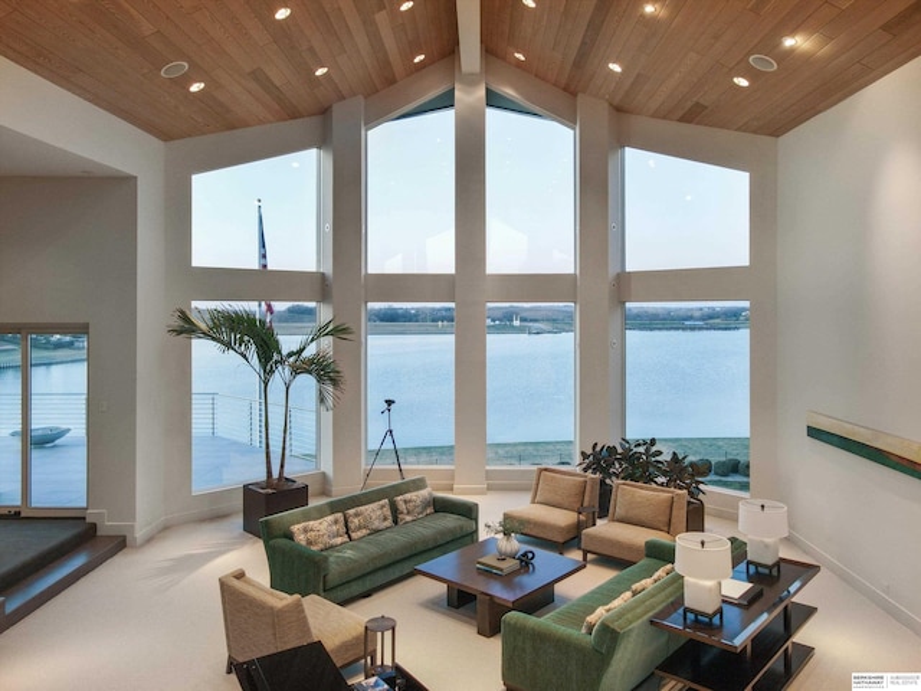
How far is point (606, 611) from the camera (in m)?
4.121
